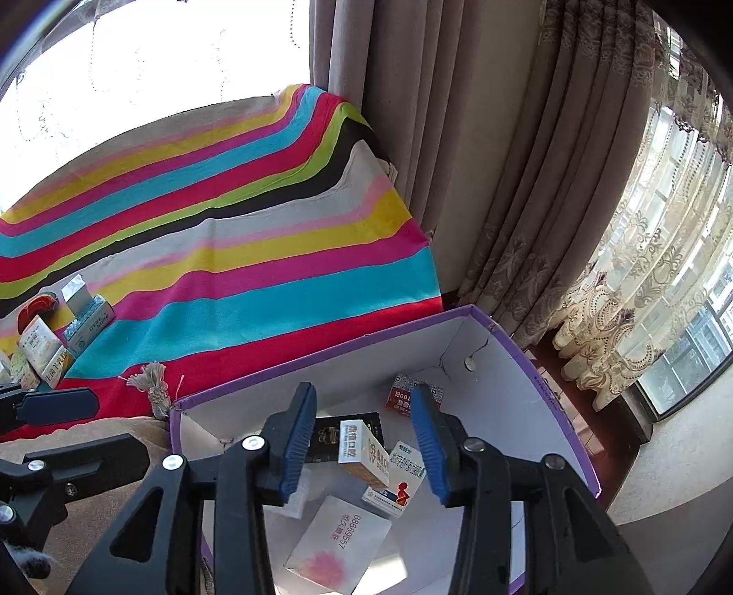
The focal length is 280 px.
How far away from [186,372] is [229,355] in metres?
0.042

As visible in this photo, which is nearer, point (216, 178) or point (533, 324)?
point (216, 178)

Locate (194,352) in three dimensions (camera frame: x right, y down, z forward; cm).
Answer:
(-14.6, 3.2, 21.6)

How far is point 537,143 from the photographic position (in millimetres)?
548

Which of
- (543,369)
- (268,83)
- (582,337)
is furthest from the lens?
(543,369)

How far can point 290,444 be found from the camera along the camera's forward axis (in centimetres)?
8.2

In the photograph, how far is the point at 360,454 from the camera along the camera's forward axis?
161mm

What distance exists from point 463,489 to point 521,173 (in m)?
0.870

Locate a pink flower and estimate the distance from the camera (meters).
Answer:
(339, 545), 0.185 meters

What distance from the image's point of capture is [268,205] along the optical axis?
0.382 m

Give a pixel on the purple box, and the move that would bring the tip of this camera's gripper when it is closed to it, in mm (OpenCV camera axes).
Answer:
[504, 381], offset (150, 32, 137)

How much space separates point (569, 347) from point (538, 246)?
41.0cm

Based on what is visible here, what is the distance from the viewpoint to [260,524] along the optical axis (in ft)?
0.172

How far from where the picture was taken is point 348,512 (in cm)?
20.7

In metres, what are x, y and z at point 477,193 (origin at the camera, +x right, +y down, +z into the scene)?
(0.339, -0.360, 0.717)

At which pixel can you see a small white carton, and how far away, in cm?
(362, 451), 16.5 cm

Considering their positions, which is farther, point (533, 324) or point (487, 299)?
point (487, 299)

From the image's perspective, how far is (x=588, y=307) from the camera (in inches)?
28.42

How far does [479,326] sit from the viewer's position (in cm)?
27.8

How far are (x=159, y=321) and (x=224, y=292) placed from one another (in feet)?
0.251
